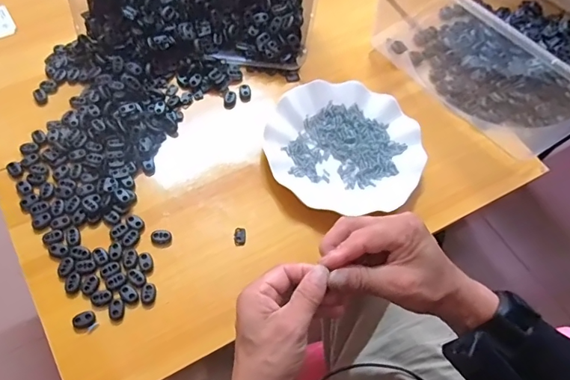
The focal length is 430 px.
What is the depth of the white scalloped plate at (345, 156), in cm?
51.4
